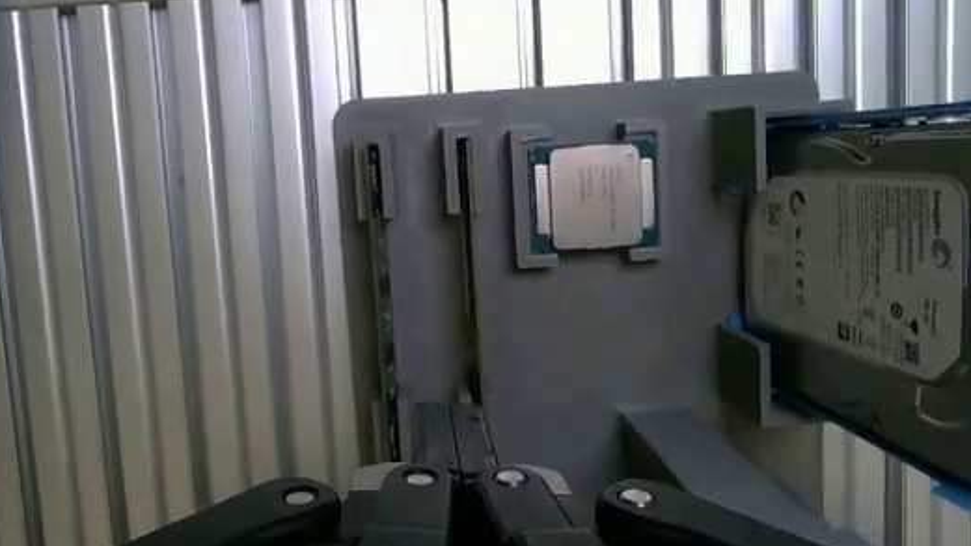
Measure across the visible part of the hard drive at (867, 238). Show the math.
Real span ≈ 10.5 cm
Edge pixels: (867, 114), (867, 435)
Span in pixels = 435 − 114 = 321 px
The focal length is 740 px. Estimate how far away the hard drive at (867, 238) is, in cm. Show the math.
Depth = focal length × real span ÷ span in pixels = 740 × 10.5 ÷ 321 = 24.2 cm
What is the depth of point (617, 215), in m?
0.304
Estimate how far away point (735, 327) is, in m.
0.318
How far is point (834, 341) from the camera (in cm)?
25.4
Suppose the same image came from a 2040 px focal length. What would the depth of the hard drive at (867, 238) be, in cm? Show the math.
Depth = focal length × real span ÷ span in pixels = 2040 × 10.5 ÷ 321 = 66.7 cm
